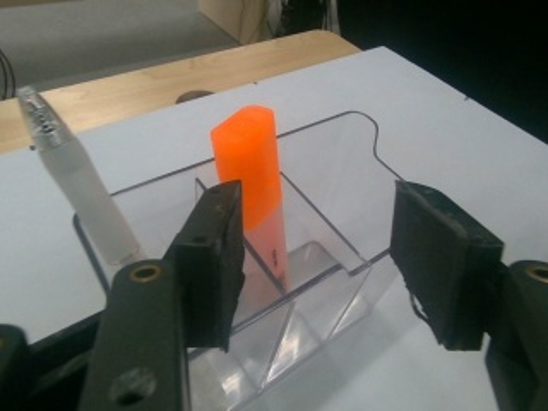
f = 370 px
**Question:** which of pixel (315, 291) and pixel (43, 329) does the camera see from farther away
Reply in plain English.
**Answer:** The farther one is pixel (43, 329).

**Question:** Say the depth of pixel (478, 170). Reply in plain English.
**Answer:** Roughly 326 millimetres from the viewpoint.

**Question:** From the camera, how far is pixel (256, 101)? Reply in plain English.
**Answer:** 351 millimetres.

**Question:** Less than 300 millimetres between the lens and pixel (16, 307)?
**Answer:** Yes.

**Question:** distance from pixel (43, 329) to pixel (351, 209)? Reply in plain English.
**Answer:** Somewhere around 170 millimetres.

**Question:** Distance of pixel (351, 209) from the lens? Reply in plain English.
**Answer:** Roughly 195 millimetres from the viewpoint.

